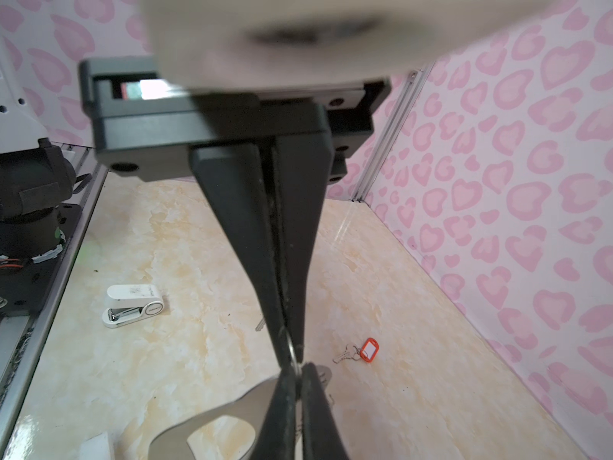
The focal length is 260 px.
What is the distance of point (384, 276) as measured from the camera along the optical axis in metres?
0.591

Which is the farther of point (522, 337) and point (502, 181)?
point (502, 181)

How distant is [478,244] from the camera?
0.596 metres

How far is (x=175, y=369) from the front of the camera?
0.297 metres

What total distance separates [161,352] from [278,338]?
288mm

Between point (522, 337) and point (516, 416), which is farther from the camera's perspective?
point (522, 337)

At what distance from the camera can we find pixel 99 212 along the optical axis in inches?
17.17

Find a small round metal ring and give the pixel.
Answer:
(290, 347)

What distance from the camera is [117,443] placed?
0.770ft

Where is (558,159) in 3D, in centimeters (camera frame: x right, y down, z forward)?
(46.2, -12.1, 49.0)

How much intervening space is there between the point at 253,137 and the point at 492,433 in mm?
518

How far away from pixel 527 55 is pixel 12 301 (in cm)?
92.3

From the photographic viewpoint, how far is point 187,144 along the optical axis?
0.247 ft

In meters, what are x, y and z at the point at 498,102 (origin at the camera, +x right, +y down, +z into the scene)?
(0.420, -0.263, 0.581)

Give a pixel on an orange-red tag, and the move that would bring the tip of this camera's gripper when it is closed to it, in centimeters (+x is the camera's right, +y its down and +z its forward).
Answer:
(369, 350), offset (10.5, 12.9, 32.1)

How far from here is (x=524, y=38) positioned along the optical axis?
0.550 meters

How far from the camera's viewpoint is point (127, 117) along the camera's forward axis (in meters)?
0.071

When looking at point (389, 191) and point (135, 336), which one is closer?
point (135, 336)

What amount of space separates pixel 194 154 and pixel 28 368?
0.341 m
